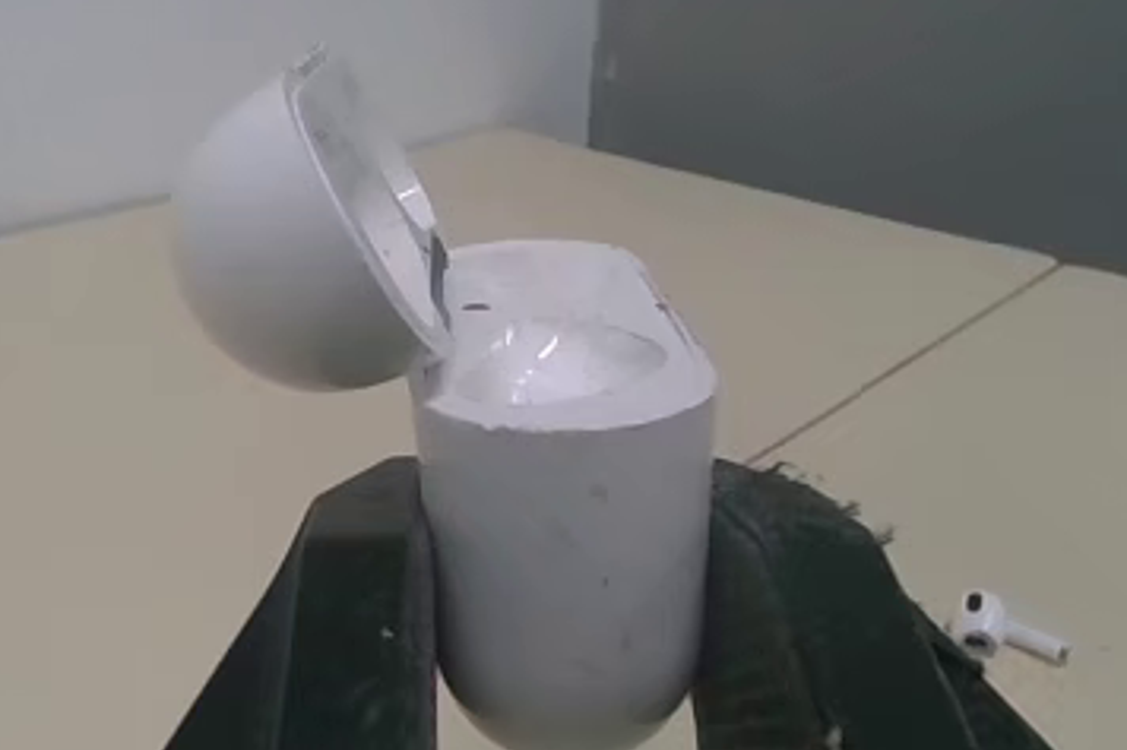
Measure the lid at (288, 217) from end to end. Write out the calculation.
Physical size ≈ 1.9 cm
Edge pixels: (224, 116), (391, 377)
Size in pixels = √((391 − 224)² + (377 − 116)²) = 310 px
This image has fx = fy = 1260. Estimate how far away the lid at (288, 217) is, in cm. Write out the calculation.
Depth = focal length × physical size ÷ size in pixels = 1260 × 1.9 ÷ 310 = 7.7 cm
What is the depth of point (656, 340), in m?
0.083
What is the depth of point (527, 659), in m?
0.081
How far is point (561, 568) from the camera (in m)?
0.078
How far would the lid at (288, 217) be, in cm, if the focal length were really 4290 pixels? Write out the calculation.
Depth = focal length × physical size ÷ size in pixels = 4290 × 1.9 ÷ 310 = 26.3 cm
